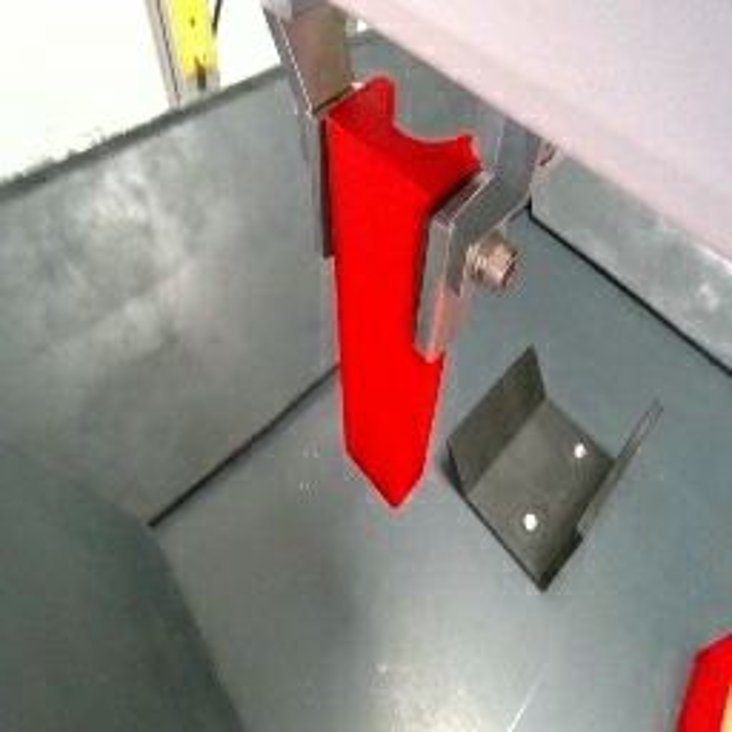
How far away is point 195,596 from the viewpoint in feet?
1.069

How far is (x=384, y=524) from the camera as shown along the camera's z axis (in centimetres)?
35.9

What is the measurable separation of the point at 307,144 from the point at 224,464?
280 mm

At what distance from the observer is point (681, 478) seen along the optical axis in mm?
388

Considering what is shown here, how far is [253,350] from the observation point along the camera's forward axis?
0.384 meters

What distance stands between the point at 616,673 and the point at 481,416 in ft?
0.538

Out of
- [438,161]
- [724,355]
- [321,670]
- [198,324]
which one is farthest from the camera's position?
[724,355]

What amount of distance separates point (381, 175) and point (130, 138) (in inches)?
11.76

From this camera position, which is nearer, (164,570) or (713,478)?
(164,570)

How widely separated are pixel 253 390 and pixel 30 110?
10.48 inches

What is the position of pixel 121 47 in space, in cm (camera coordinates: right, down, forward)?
(-21.2, -21.7, 39.8)

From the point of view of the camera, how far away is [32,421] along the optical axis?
1.007 feet

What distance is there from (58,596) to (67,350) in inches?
5.14

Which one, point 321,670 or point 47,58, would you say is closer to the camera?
point 321,670

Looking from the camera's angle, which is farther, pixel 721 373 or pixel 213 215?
pixel 721 373

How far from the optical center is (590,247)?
519 mm

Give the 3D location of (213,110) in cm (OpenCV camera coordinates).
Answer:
(-12.1, -16.3, 37.3)

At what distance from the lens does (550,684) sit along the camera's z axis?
305mm

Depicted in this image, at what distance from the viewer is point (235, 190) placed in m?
0.380

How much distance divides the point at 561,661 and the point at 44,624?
326 mm

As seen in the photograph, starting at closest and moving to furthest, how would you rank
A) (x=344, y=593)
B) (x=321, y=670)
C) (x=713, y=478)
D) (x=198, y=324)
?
(x=321, y=670)
(x=344, y=593)
(x=198, y=324)
(x=713, y=478)

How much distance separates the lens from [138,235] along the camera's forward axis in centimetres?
34.4

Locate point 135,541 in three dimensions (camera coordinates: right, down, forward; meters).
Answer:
(-0.160, 0.094, 0.321)
